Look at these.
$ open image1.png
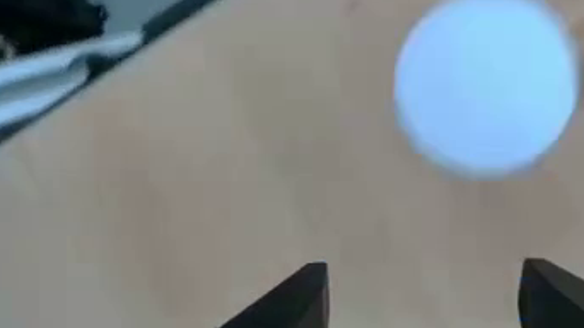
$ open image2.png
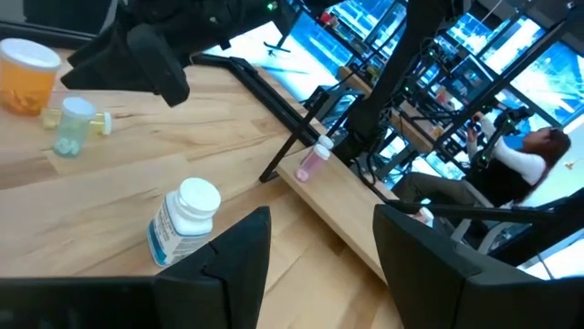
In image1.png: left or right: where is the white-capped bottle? right
